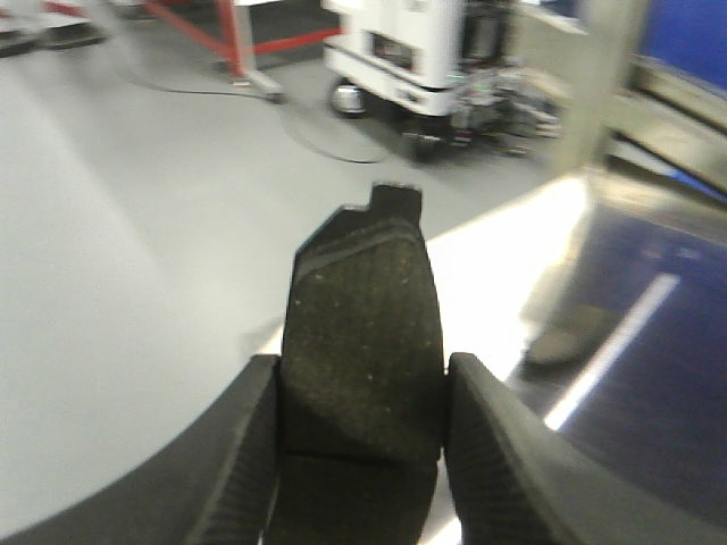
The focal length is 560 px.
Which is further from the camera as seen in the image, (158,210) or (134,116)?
(134,116)

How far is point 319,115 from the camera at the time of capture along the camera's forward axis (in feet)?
8.779

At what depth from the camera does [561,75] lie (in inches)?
29.28

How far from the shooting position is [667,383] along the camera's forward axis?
413 mm

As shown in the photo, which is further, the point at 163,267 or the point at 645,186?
the point at 163,267

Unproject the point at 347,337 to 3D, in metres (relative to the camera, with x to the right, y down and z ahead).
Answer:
(-0.003, 0.017, 0.114)

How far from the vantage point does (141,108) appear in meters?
2.810

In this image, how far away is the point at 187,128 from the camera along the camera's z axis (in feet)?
8.544

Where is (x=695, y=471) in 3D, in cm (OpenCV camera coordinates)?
(21.4, 14.0, 36.1)

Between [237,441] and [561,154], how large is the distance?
0.739 meters

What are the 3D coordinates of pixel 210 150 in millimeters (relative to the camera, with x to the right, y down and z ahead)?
(-657, -449, 2428)

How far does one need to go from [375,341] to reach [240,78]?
10.286 feet

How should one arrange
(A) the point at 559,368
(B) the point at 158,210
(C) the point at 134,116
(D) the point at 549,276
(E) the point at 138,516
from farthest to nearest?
1. (C) the point at 134,116
2. (B) the point at 158,210
3. (D) the point at 549,276
4. (A) the point at 559,368
5. (E) the point at 138,516

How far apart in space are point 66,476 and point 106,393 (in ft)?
0.732

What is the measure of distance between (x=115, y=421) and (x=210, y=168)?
1223mm

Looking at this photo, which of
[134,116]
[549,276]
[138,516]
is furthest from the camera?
[134,116]

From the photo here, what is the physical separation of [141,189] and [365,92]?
1104mm

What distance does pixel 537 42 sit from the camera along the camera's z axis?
76.1 centimetres

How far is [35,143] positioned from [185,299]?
1.432 meters

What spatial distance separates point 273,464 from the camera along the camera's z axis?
4.32 inches

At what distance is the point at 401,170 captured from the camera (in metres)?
2.262

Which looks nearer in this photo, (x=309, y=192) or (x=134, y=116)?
(x=309, y=192)

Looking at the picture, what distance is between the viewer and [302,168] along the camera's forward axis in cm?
227.7
